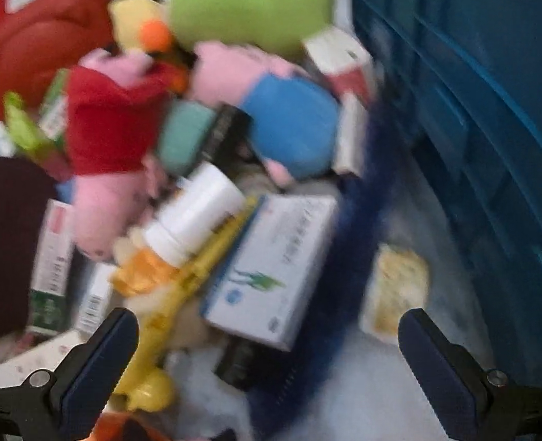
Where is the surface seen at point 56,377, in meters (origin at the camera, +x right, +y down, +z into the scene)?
(-0.058, 0.043, 0.063)

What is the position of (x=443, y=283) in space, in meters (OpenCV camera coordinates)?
(0.147, 0.054, 0.237)

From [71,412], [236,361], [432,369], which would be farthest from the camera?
[236,361]

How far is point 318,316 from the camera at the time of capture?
0.761ft

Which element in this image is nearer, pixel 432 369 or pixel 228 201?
pixel 432 369

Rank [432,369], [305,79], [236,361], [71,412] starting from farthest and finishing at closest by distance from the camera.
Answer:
[305,79] > [236,361] > [432,369] > [71,412]

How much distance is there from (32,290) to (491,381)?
0.32m

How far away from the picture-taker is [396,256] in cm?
23.3

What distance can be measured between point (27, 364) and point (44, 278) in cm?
9.4

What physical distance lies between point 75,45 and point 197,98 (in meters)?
0.26

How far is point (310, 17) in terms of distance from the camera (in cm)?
28.7

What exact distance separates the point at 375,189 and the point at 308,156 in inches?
2.63

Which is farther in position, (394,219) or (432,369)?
(394,219)

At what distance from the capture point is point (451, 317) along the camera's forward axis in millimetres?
220

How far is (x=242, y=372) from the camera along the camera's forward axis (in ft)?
0.66

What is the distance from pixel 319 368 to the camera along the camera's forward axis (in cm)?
21.6

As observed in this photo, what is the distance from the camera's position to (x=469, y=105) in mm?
134

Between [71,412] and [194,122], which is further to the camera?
[194,122]

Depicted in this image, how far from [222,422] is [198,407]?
0.02 meters

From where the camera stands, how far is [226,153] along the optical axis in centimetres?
27.4

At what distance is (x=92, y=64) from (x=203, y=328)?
0.24 m

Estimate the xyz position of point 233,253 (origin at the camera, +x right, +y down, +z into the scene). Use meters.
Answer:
(-0.030, 0.026, 0.247)

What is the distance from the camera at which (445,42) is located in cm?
13.6
